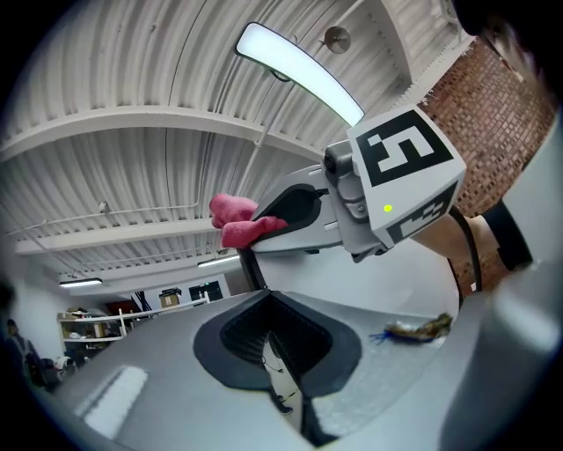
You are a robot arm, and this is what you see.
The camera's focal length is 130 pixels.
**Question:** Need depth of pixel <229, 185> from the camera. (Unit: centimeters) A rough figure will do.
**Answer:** 152 cm

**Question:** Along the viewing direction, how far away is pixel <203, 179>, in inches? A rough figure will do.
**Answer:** 50 in

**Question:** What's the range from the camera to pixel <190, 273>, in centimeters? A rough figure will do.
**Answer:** 257 cm

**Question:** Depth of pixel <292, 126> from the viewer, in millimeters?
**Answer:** 1169 mm

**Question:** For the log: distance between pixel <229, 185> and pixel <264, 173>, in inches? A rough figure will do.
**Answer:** 18 in

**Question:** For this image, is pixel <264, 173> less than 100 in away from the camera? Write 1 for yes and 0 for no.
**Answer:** 1

